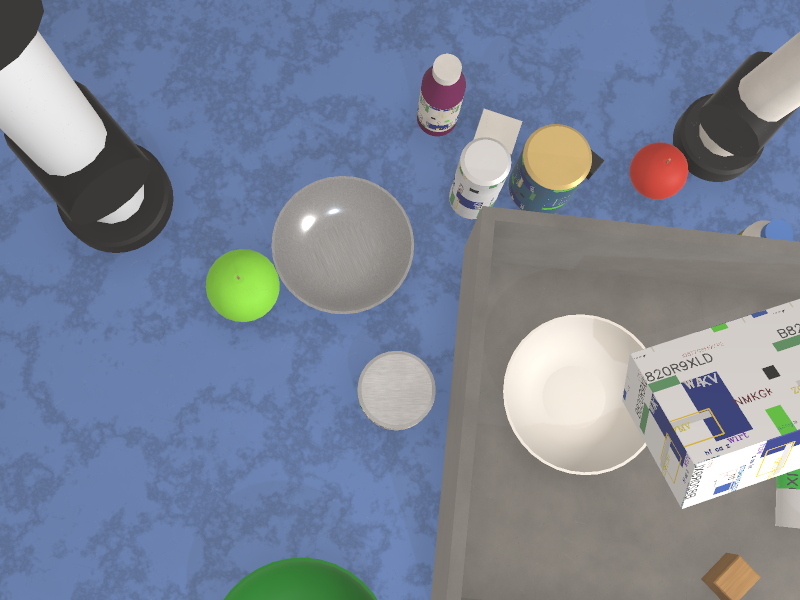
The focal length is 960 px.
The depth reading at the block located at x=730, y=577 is one hundred one centimetres.
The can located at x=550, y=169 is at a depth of one hundred two centimetres.
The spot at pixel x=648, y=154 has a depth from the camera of one hundred nine centimetres.
